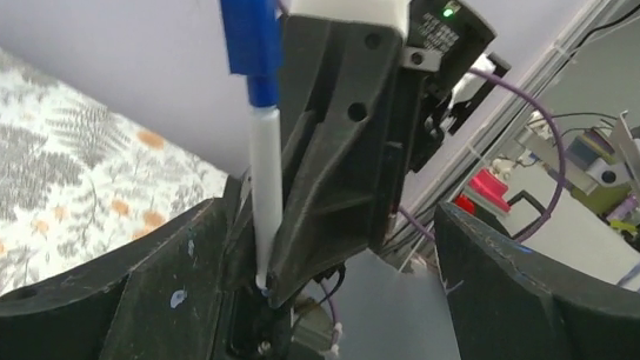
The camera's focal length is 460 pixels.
Determine the left-right offset of the marker at pixel [246, 0] from the fingertips. In centimeters, please.
Answer:
2.1 left
remaining gripper advance to the marker at pixel [246, 0], in centimeters? Leave out the unit.
Answer:
2.3
